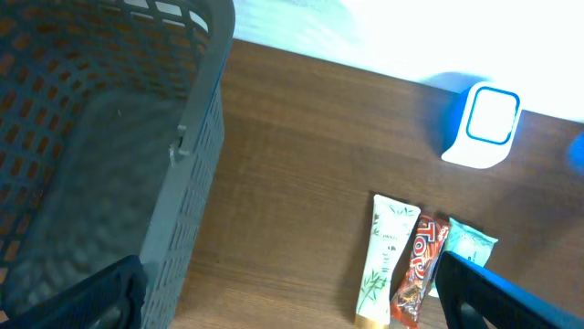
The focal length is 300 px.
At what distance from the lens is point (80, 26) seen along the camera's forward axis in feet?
1.174

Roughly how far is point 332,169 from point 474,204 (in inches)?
10.15

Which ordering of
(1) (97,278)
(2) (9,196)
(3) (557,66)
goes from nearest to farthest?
1. (1) (97,278)
2. (2) (9,196)
3. (3) (557,66)

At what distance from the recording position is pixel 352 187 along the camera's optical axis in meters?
0.513

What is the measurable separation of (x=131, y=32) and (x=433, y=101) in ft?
1.669

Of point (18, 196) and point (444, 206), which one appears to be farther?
point (444, 206)

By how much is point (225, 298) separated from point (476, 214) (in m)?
0.446

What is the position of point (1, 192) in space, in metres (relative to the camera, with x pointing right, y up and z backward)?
(-0.366, -0.033, -0.367)

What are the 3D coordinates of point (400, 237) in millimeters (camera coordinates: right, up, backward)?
(171, -114, -475)

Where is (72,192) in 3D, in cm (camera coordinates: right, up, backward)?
(-33.9, -4.0, -44.9)

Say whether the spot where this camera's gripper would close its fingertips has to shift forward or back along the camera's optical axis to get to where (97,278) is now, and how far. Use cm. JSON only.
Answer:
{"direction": "back", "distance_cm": 1.8}

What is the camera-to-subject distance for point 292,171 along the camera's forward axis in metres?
0.513

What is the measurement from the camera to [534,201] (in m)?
0.528

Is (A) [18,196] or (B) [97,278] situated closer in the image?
(B) [97,278]

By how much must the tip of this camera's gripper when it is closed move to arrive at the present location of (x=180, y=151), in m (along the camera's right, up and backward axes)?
(-0.084, 0.045, -0.126)

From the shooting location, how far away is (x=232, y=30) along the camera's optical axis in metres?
0.245

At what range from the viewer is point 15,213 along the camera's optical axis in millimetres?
394

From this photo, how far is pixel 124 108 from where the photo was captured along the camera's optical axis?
1.597ft

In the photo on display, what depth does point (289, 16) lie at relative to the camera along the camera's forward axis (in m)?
0.493

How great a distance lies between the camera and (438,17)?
1.392ft

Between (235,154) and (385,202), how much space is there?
268mm

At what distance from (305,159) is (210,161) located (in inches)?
6.80

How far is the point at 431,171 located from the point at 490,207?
12.1 centimetres

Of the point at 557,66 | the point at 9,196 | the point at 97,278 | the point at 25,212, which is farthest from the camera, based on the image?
the point at 557,66

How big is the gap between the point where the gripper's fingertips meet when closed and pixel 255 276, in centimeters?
40.3

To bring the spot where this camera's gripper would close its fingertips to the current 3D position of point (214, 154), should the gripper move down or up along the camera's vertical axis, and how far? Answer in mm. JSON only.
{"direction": "up", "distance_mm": 50}

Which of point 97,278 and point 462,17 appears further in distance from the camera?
point 462,17
